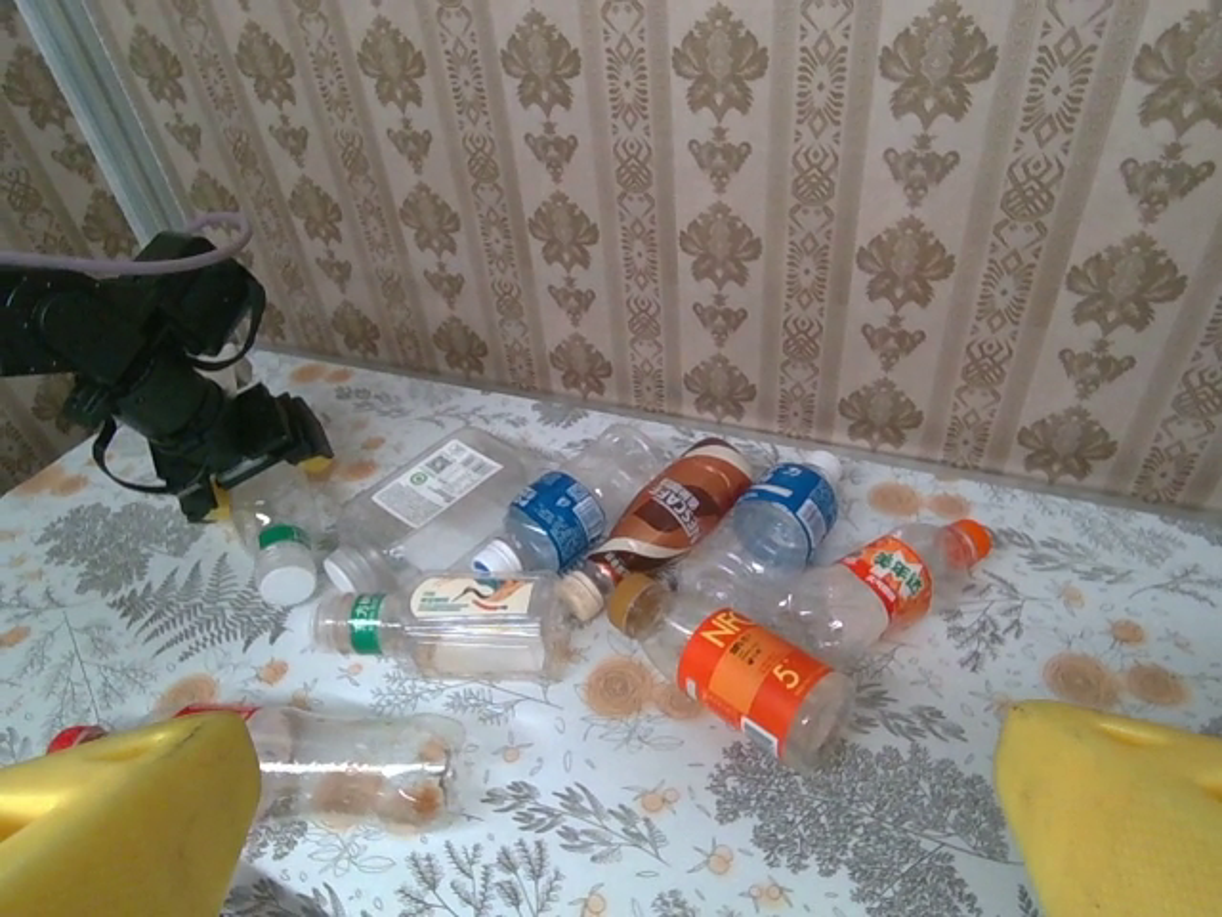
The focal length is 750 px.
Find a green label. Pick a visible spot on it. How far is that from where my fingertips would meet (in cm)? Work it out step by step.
Where the fingertips would meet: pixel (626, 742), depth ≈ 9.3 cm
Green label: pixel (367, 606), depth ≈ 48.2 cm
Ahead = object depth - fingertip depth = 48.2 - 9.3 = 38.9 cm
Right of the fingertips ≈ -16.2 cm
Down from the fingertips ≈ 6.1 cm
Total distance = sqrt(ahead^2 + right^2 + down^2) = sqrt(38.9^2 + (-16.2)^2 + 6.1^2) = 42.6 cm
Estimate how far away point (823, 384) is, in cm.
63.8
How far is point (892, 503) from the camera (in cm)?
58.1
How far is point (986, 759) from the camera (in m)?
0.42
